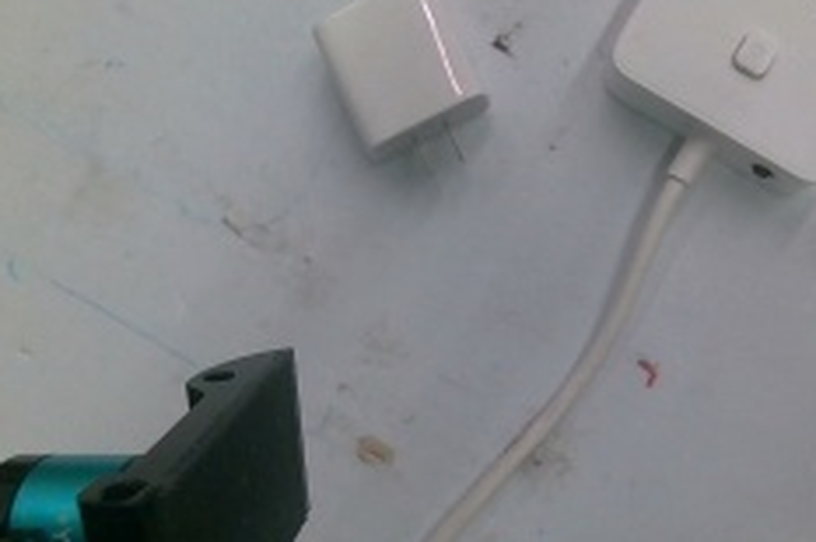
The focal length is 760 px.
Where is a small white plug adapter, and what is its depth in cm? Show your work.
Pixel: (390, 47)
Edges: (342, 90), (454, 40)
Apparent size = √((454 − 342)² + (90 − 40)²) = 123 px
True size ≈ 4.2 cm
Distance from the camera = focal length × true size ÷ apparent size = 760 × 4.2 ÷ 123 = 26.0 cm
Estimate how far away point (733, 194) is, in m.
0.285
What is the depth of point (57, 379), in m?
0.309
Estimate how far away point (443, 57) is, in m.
0.257
